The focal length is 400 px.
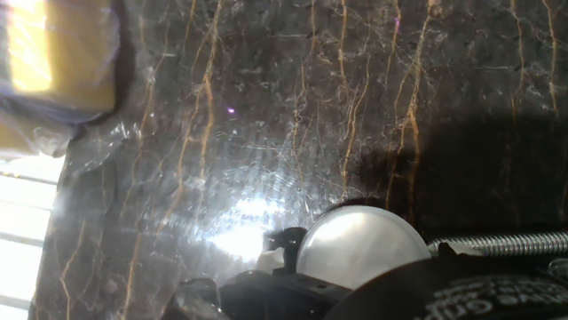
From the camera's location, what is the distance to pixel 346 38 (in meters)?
0.289

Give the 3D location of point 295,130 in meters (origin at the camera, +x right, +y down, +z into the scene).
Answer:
(0.004, -0.023, 0.284)

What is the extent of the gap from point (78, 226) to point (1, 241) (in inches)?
2.29

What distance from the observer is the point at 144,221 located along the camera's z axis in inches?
11.09

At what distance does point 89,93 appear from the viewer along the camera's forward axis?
0.251m

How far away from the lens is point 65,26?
0.769 feet

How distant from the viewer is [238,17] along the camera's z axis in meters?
0.294

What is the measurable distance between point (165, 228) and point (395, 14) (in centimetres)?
22.3

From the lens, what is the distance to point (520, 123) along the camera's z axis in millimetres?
278

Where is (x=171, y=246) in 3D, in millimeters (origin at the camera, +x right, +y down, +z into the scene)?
(-82, 58, 279)

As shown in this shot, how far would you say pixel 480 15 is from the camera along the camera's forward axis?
28.7 centimetres

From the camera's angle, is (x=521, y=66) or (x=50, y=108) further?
(x=521, y=66)

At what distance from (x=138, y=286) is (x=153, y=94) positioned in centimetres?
13.5

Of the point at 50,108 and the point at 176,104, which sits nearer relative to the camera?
the point at 50,108

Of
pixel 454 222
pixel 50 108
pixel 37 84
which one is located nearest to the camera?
pixel 37 84

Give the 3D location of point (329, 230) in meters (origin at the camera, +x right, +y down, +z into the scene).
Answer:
(0.021, 0.036, 0.211)

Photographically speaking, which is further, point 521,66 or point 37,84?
point 521,66

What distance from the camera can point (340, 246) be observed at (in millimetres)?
211

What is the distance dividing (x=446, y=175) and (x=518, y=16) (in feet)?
0.412

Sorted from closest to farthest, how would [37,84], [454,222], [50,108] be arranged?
[37,84], [50,108], [454,222]

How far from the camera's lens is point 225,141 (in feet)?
0.935

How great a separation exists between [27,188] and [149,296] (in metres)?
0.118

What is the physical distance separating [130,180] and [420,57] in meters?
0.223
